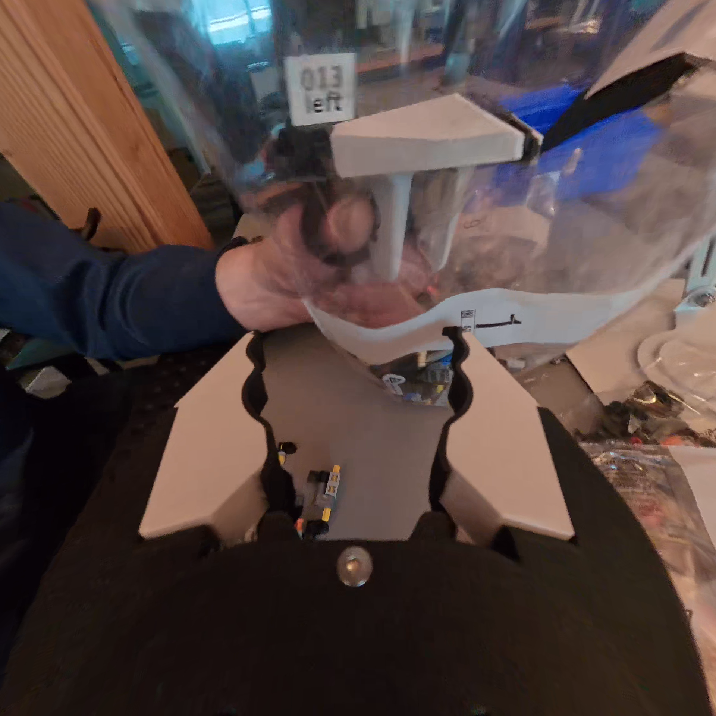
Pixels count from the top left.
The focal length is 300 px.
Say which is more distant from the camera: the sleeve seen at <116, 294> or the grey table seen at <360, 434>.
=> The sleeve sits farther back.
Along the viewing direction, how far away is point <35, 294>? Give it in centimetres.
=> Somewhere near 29.0 centimetres.
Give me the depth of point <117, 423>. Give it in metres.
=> 0.405 metres, roughly.
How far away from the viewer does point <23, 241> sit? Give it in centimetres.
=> Looks like 28.5 centimetres.
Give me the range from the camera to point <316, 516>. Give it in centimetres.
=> 22.4 centimetres from the camera.
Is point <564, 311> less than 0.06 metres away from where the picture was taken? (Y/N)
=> N
